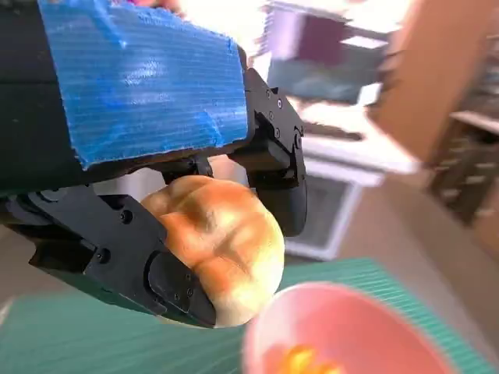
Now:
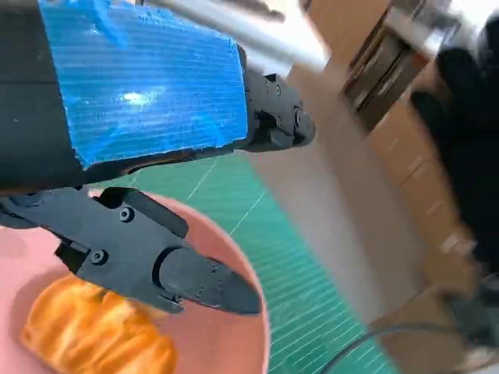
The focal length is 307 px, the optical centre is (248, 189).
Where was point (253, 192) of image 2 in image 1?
[386, 283]
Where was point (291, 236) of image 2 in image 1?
[436, 322]
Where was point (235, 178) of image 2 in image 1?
[367, 271]
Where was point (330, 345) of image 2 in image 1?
out of view
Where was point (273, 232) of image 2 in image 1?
[417, 318]
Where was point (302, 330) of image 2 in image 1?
out of view
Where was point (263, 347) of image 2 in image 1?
out of view
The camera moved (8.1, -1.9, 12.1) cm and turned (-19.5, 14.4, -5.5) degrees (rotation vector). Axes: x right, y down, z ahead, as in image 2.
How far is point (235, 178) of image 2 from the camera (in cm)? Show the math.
Same point in image 1: (367, 271)
Lens distortion: small
With the camera's turn undone = (367, 271) rotated by (19.5, -14.4, 5.5) degrees = (279, 169)
Disparity in x = 279 − 235 = 44 px
Pixels from centre = 279 − 248 = 31 px
Depth = (focal length × move right − pixels from centre × move ahead) / disparity = (307 × 8.1 − 31 × 12.1) / 44 = (2486.7 − 375.1) / 44 = 2111.6 / 44 = 48.0 cm
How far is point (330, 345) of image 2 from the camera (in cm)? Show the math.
Same point in image 1: out of view, so can't triangulate
Depth by eye ≈ 33.7 cm
